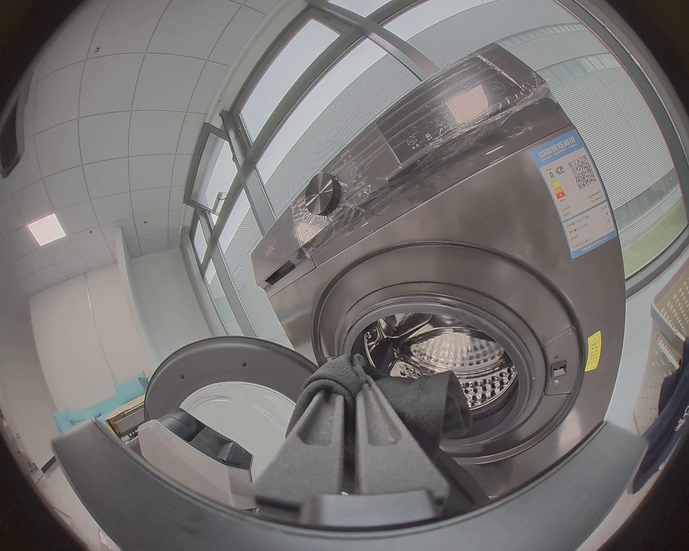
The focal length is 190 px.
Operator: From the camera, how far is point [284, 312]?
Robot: 16.0 inches
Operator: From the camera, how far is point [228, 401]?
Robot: 10.3 inches
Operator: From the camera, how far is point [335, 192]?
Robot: 8.9 inches
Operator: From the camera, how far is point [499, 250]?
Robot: 5.9 inches
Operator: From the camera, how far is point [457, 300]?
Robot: 7.6 inches
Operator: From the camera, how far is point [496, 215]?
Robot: 5.6 inches
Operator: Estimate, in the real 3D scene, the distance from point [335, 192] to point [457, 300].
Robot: 7.8 inches
